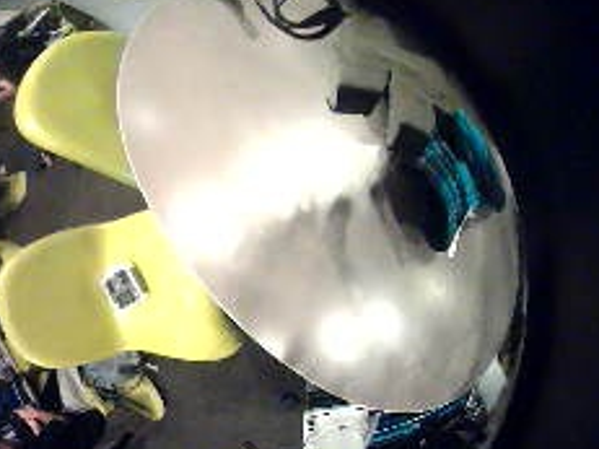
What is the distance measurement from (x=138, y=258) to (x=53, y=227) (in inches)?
57.97

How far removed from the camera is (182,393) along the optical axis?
802 millimetres

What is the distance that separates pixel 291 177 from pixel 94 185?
1.471 metres

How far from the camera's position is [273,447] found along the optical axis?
86.7 cm

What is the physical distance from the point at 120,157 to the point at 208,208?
295 millimetres

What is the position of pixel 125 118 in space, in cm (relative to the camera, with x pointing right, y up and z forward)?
(-19.5, 16.7, 18.7)

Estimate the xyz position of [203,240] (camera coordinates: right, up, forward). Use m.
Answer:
(-0.095, -0.013, 0.186)

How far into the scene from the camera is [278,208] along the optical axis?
0.648 ft

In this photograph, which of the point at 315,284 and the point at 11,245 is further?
the point at 11,245

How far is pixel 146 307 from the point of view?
44.2cm

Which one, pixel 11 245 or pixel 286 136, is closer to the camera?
pixel 286 136

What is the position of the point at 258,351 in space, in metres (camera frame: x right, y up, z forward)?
(-0.162, -0.673, 0.920)

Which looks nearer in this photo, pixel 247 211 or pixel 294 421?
pixel 247 211

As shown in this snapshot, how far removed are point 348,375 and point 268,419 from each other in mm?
1256

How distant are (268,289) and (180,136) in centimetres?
19.3

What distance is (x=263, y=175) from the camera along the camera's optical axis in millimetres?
198

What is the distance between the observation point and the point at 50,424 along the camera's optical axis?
0.012 meters

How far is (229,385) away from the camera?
87.1cm

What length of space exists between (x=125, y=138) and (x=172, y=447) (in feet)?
7.184

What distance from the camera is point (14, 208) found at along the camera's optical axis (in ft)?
1.898

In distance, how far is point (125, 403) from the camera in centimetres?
52.3
